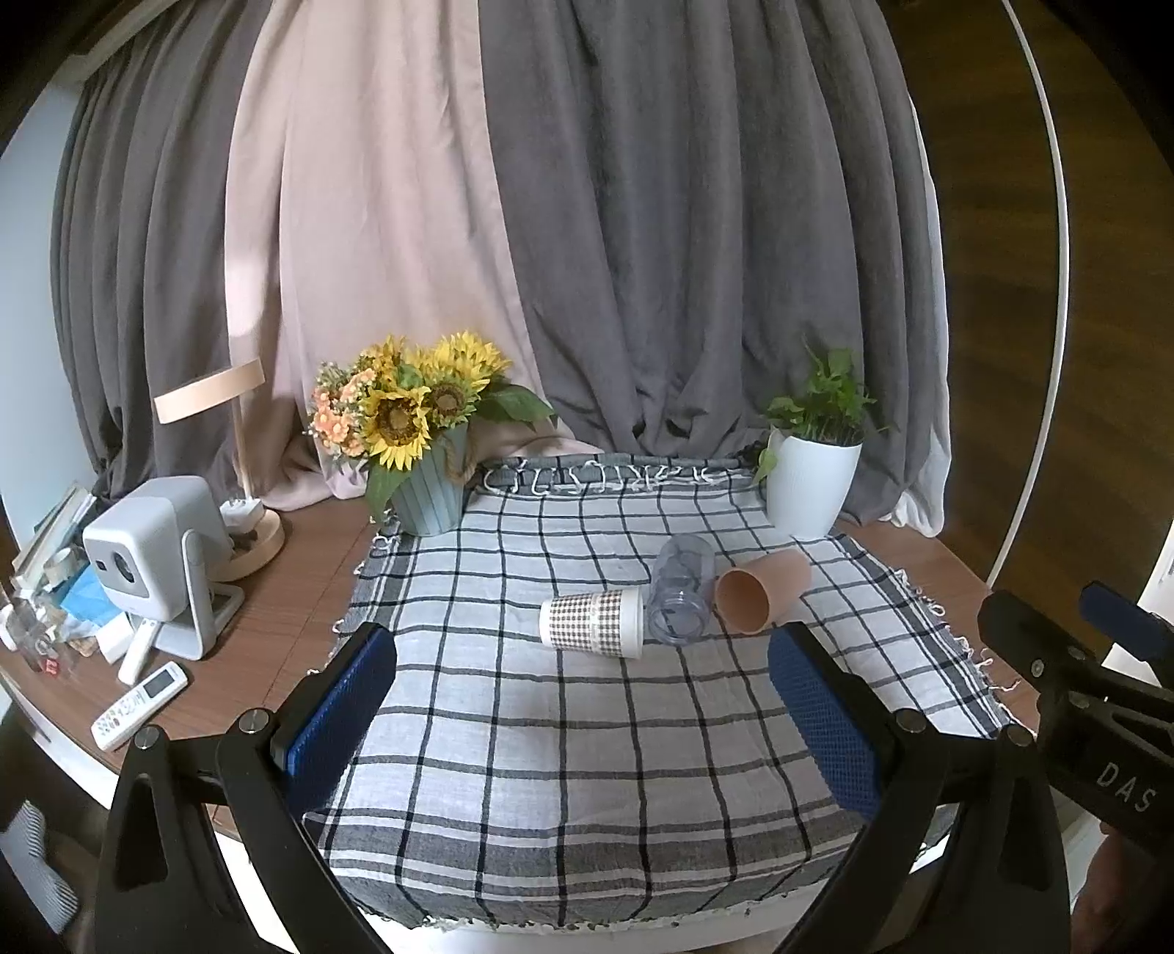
How far does the checked cloth at pixel <558, 734> lie from the point of view of this shot? Report lengths in centimetres. Digits only. -> 35
Depth estimate for the chequered paper cup at pixel <593, 622>, please. Report lengths in centimetres. Digits only. -> 40
Of the two, the tan cup at pixel <760, 596> and the white potted plant at pixel <811, 478>, which one is farther back? -> white potted plant
How far away does the sunflower vase at pixel <426, 492> sit from the point where this was shot? Report lengths in centimetres. Digits only. -> 59
What size is the chequered paper cup at pixel <593, 622> along its longest edge? Report lengths in centimetres. Digits only. -> 10
